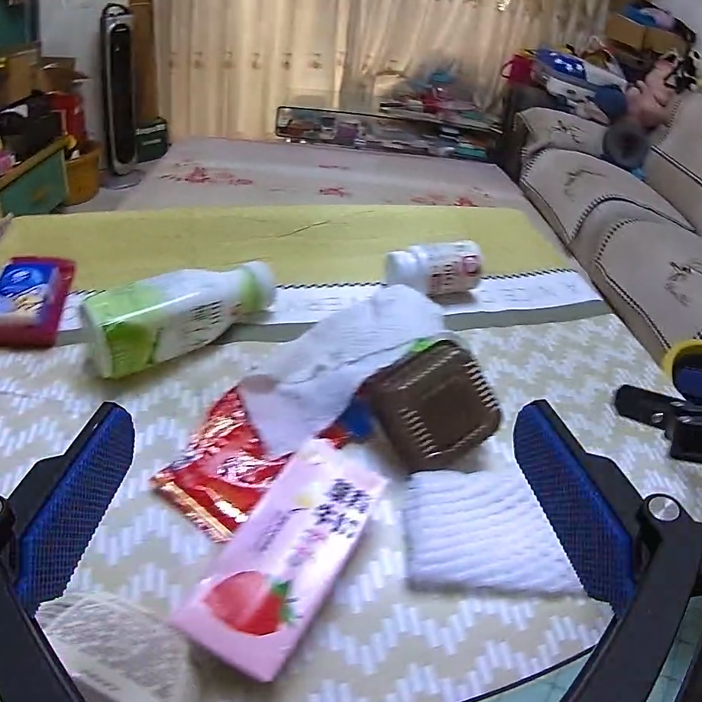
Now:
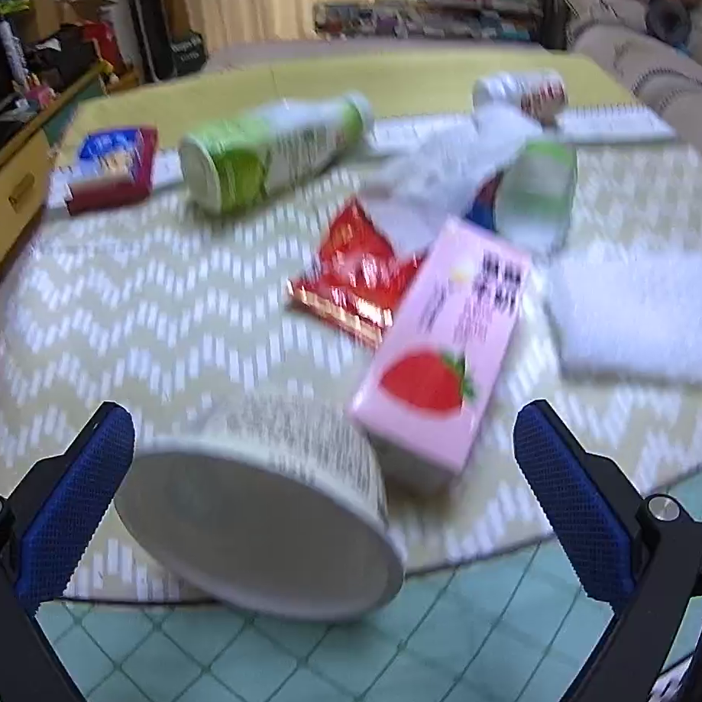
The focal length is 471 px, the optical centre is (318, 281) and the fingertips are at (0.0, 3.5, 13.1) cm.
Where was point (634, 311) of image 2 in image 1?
[488, 528]
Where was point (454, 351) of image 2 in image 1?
[281, 575]
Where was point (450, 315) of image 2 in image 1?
[285, 540]
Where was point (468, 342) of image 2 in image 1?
[297, 566]
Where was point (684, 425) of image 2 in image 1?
[530, 634]
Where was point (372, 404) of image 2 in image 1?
[195, 617]
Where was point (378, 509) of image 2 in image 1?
out of view
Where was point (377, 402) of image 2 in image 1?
[199, 617]
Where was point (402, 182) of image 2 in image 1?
[286, 374]
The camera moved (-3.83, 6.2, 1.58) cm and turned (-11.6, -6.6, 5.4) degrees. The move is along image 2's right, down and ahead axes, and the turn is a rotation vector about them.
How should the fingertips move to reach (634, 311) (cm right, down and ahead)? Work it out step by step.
Match in image 1: (488, 528)
Lens distortion: too large to triangulate
Depth ≈ 22.2 cm
Right of the camera ≈ 17.9 cm
Down from the camera ≈ 1.7 cm
Offset = (right, down, depth) - fingertips = (17.9, 1.7, 22.2) - (0.0, 3.5, 13.1) = (17.9, -1.8, 9.1) cm
Would closing now pinch that exact spot? no
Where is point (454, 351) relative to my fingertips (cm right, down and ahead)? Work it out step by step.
Match in image 1: (281, 575)
Lens distortion: too large to triangulate
Depth ≈ 17.8 cm
Right of the camera ≈ 5.4 cm
Down from the camera ≈ 2.7 cm
Offset = (right, down, depth) - fingertips = (5.4, 2.7, 17.8) - (0.0, 3.5, 13.1) = (5.4, -0.8, 4.7) cm
Would closing now pinch that exact spot? no
